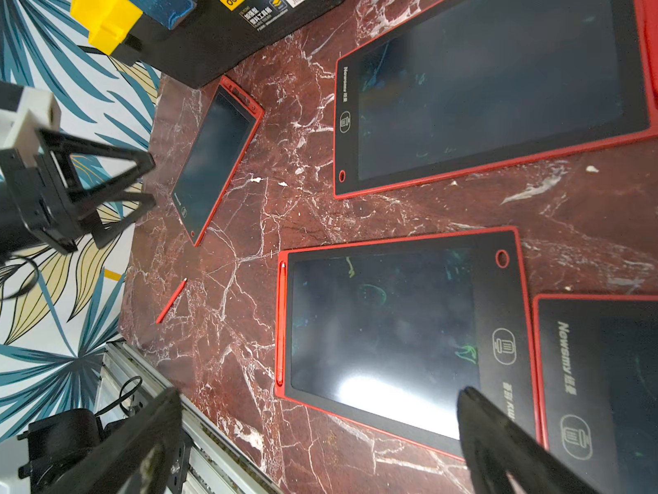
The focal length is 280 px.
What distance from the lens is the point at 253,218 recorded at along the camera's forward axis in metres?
0.355

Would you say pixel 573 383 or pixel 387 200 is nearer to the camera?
pixel 573 383

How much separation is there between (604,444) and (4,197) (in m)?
0.432

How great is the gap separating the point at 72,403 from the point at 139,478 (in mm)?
763

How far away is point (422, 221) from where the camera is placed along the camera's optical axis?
227 millimetres

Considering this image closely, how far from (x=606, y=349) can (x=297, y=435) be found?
25.0cm

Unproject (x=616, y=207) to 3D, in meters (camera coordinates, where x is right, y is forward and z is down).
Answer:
(0.162, 0.164, -0.021)

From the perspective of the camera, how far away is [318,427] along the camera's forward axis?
0.863ft

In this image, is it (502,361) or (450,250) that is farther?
(450,250)

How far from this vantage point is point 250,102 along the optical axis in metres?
0.391

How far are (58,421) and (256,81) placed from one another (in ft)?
1.611

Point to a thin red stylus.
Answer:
(172,301)

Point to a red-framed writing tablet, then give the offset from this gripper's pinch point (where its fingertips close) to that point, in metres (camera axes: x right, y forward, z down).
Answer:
(213,157), offset (-0.179, 0.331, -0.180)

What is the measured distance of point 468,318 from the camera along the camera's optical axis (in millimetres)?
197

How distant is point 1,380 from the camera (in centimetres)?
49.5

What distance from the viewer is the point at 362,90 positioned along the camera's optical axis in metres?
0.271

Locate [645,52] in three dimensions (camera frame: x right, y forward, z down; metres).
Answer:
(0.176, 0.161, -0.101)

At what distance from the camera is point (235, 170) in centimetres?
39.0

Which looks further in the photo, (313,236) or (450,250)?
(313,236)
